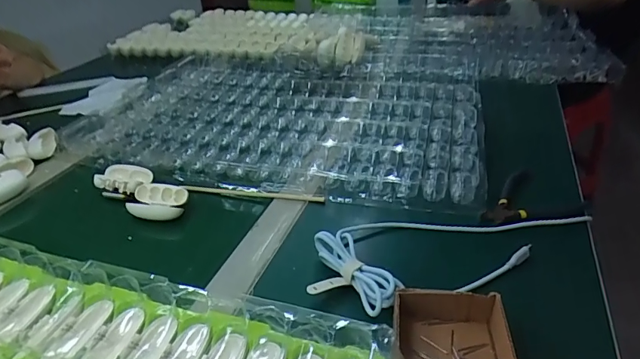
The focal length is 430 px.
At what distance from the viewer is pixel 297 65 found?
2.604ft

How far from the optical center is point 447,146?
1.950 ft

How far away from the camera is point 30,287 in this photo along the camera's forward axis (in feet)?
1.250

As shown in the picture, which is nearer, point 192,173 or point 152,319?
point 152,319

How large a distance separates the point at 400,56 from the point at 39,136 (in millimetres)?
600

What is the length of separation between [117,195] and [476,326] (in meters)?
0.423

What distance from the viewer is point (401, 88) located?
0.743m

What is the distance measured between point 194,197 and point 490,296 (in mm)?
367

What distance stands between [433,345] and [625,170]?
5.257 feet

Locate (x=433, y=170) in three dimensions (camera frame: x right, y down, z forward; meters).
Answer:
(0.143, -0.012, 0.541)

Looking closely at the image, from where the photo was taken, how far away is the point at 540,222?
449 mm

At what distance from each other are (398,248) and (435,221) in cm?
5.0

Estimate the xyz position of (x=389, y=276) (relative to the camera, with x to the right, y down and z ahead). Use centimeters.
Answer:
(6.0, 8.4, 37.1)

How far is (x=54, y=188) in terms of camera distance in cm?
57.7

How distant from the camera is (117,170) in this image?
0.555 metres

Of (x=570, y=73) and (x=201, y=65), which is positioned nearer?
(x=570, y=73)

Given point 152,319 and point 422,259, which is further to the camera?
point 422,259

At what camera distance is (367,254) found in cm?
45.0

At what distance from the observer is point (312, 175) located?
0.511 m

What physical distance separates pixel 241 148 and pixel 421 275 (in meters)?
0.312

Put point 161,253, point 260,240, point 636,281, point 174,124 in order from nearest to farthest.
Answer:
1. point 260,240
2. point 161,253
3. point 174,124
4. point 636,281

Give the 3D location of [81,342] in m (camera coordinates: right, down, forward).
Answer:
(-0.182, 0.125, 0.327)

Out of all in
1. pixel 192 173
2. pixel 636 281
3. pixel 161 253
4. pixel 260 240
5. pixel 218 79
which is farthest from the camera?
pixel 636 281
